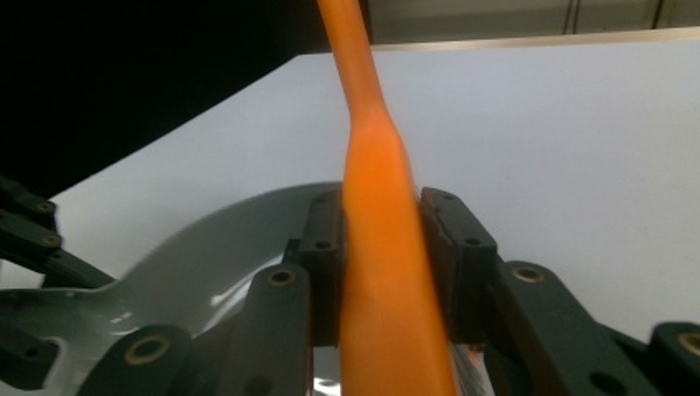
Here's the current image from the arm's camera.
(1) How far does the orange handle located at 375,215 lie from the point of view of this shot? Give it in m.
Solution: 0.095 m
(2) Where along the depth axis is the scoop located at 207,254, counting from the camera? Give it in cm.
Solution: 18.6 cm
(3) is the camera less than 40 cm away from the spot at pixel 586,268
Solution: yes
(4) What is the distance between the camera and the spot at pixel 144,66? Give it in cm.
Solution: 81.2 cm
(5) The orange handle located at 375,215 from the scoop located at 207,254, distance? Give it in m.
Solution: 0.125 m
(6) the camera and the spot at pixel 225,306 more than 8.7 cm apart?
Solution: yes
